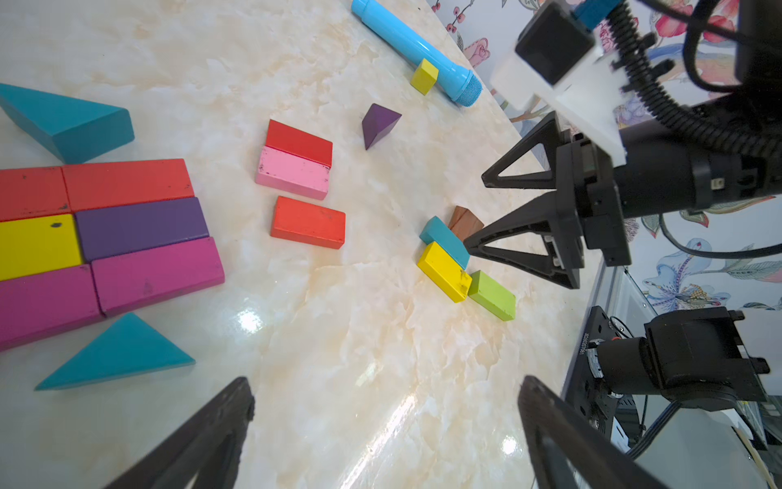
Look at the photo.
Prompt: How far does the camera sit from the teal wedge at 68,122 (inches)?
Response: 6.2 inches

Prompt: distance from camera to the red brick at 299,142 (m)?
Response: 0.256 meters

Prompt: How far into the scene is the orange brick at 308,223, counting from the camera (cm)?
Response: 22.8 centimeters

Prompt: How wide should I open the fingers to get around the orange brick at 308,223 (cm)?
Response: 3.3 centimeters

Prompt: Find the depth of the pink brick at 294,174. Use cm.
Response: 24.2 centimeters

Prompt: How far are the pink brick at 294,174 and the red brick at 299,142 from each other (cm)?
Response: 3.4 centimeters

